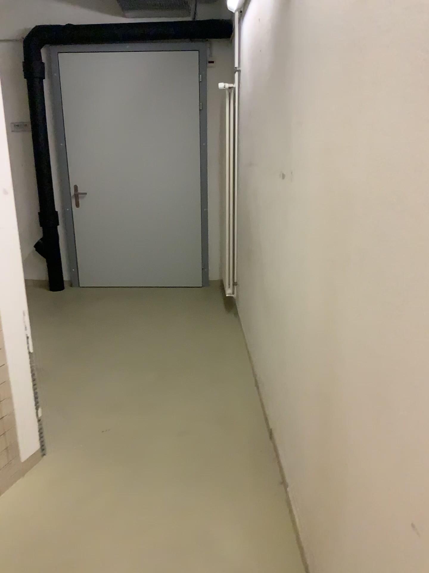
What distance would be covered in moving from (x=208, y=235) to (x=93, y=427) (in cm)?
274

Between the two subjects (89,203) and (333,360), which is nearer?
(333,360)

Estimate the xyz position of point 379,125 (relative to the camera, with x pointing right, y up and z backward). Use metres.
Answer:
(0.33, 0.31, -0.94)

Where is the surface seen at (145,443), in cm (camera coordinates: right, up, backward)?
(-35, -83, -242)

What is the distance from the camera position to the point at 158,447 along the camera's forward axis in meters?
2.39

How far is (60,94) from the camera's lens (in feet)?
15.2

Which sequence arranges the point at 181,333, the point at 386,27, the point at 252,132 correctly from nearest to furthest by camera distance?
the point at 386,27
the point at 252,132
the point at 181,333

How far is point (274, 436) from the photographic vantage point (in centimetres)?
225

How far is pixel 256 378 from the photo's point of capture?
292 cm

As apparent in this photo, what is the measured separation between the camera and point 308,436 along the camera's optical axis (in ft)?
5.16

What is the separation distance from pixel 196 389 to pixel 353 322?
1.99 m

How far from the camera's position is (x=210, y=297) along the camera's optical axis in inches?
187

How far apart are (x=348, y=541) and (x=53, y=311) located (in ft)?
12.4

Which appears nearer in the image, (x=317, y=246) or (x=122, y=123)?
(x=317, y=246)

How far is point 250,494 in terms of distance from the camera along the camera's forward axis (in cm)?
207

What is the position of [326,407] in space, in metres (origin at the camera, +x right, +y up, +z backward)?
(0.32, -0.36, -1.36)

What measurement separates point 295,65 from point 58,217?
372cm

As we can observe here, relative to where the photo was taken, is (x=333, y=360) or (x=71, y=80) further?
(x=71, y=80)

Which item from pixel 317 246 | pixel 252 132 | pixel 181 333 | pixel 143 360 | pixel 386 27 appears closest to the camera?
pixel 386 27

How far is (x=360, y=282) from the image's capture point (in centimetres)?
108

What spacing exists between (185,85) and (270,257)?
2925mm

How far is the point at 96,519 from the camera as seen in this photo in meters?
1.92

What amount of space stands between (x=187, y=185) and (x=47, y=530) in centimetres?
357
